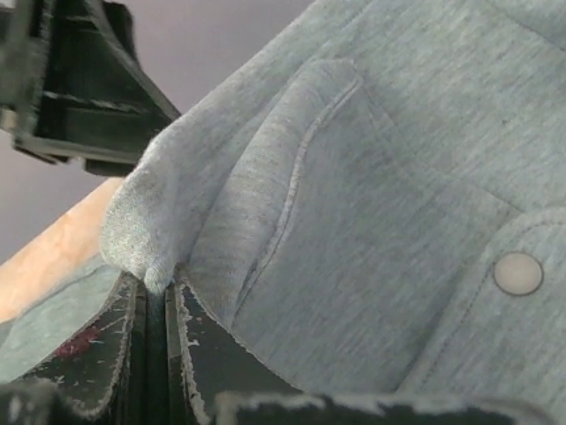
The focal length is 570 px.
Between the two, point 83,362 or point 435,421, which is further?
point 83,362

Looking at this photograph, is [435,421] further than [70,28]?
No

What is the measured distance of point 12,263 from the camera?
476 millimetres

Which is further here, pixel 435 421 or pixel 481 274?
pixel 481 274

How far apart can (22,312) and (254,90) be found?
11.16 inches

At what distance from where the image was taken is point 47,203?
0.52 m

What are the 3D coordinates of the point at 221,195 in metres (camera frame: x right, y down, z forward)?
(-0.020, -0.005, 0.177)

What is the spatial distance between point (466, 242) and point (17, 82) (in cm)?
20.1

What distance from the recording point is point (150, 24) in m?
0.45

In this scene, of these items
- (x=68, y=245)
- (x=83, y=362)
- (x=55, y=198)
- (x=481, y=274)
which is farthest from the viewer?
(x=55, y=198)

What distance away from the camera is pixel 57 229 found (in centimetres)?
46.6

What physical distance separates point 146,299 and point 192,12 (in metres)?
0.39

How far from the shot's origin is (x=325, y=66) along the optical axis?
22.2 centimetres

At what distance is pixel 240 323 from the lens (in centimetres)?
16.6

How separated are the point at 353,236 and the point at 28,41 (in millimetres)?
169

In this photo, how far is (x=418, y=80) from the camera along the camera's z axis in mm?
241

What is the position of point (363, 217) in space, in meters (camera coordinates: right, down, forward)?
(0.028, 0.002, 0.214)

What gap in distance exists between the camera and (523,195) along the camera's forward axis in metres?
0.23

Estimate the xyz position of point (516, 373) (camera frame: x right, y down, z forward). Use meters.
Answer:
(0.072, 0.050, 0.197)

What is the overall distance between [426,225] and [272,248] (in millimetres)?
74

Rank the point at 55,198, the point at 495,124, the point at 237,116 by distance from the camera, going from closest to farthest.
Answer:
1. the point at 237,116
2. the point at 495,124
3. the point at 55,198

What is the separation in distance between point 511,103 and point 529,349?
0.319 ft

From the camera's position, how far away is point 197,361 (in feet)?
0.28
